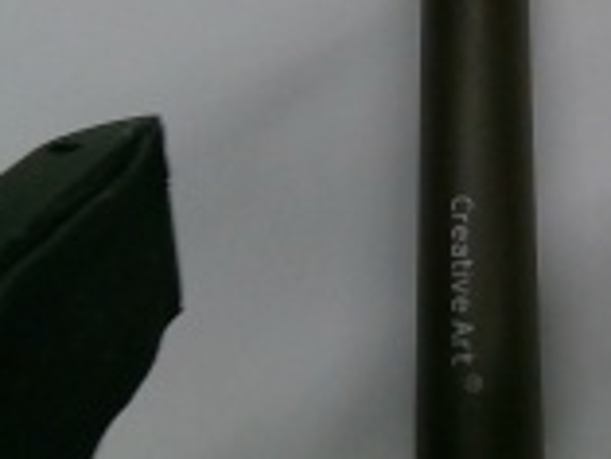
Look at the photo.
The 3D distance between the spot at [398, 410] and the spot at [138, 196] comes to 65 mm.
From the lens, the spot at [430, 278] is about 130 mm away.
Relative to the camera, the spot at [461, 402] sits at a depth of 123 mm.
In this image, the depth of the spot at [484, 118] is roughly 132 mm.
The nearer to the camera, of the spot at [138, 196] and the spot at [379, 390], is the spot at [138, 196].
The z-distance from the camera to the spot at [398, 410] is 141 mm.
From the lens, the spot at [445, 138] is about 133 mm away.
